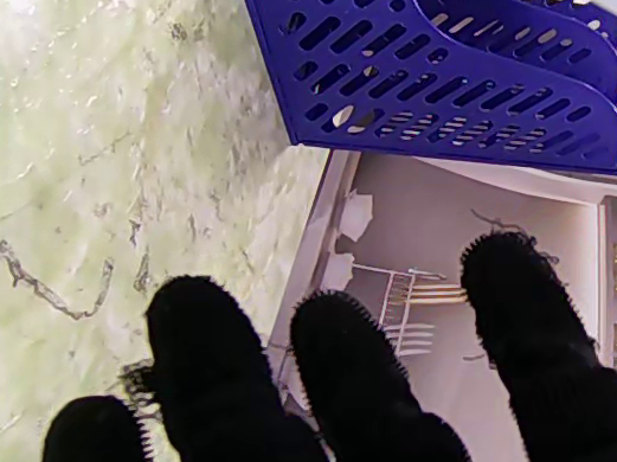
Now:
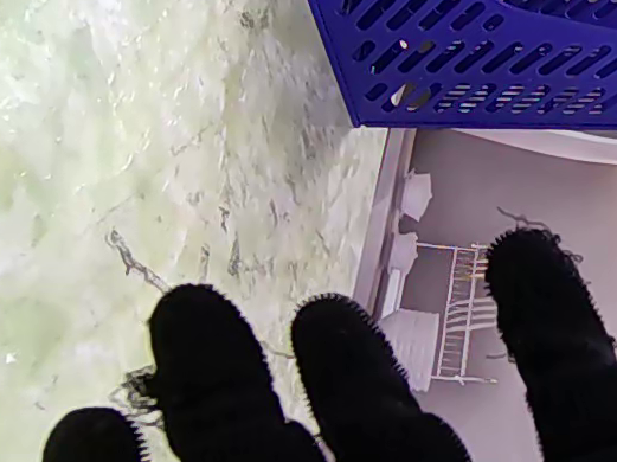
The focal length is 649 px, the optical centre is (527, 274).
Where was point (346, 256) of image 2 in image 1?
[272, 275]
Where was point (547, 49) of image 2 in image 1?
[492, 85]
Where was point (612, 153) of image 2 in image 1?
[558, 189]
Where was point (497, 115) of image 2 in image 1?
[439, 145]
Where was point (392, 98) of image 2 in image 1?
[333, 120]
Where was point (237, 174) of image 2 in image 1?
[153, 187]
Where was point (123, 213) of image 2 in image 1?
[16, 223]
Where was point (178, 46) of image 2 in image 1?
[97, 54]
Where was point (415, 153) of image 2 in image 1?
[357, 174]
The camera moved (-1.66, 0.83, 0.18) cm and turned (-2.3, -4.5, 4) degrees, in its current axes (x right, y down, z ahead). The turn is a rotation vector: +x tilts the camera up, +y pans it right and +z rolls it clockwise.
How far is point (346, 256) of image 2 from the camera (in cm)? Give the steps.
Same point in image 1: (272, 275)
Lens distortion: small
Corrected for the turn = (272, 275) rotated by (2.3, 4.5, -4) degrees = (329, 265)
Disparity in x = 329 - 346 = -17 px
Pixels from centre = 329 - 527 = -198 px
Depth = (focal length · move right - pixels from centre · move ahead) / disparity = (649 · (-1.66) - (-198) · 0.18) / (-17) = (-1077.34 - (-35.64)) / (-17) = -1041.7 / (-17) = 61.3 cm
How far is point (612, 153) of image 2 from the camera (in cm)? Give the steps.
Same point in image 1: (558, 189)
Lens distortion: small
Corrected for the turn = (558, 189) rotated by (2.3, 4.5, -4) degrees = (603, 158)
Disparity in x = 603 - 612 = -9 px, too small to triangulate
Depth ≈ 99.3 cm
